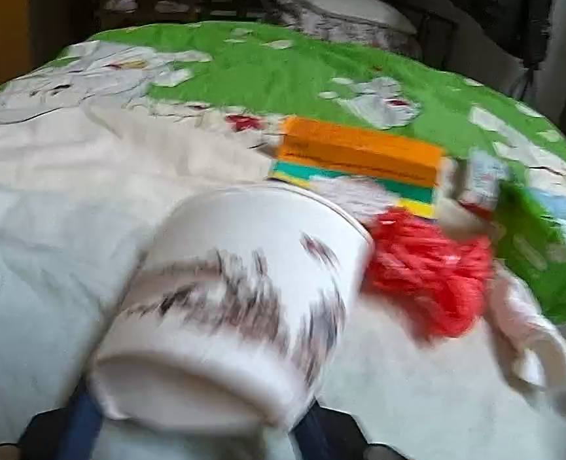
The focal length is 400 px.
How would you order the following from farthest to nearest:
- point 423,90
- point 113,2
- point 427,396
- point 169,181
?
point 113,2
point 423,90
point 169,181
point 427,396

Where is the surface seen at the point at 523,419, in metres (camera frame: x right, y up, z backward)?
(0.122, -0.083, -0.154)

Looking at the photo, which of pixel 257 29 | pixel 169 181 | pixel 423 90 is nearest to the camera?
pixel 169 181

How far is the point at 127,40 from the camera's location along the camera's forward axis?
0.488m

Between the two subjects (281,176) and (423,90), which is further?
(423,90)

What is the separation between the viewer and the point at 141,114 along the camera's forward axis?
282 millimetres

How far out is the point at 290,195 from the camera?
131mm

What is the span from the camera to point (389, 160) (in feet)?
0.762

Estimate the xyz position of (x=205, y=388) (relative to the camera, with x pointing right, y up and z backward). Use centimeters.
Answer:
(-1.7, -3.7, -8.9)

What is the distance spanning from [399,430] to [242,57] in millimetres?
459

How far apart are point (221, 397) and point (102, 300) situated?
0.292ft

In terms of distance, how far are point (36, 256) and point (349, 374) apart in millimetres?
150

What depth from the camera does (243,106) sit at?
34.2cm

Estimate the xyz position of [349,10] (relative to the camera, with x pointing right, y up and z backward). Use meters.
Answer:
(0.379, 1.083, -1.782)

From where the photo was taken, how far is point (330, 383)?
0.150 metres

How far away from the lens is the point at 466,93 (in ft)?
2.076

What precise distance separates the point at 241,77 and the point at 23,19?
0.565 m

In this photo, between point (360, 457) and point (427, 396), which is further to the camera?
point (427, 396)

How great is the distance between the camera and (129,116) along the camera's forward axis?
0.270m

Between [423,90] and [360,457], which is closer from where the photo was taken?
[360,457]

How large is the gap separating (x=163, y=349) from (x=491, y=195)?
0.257 m

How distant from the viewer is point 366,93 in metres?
0.457

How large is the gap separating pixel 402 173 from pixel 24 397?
0.734 ft
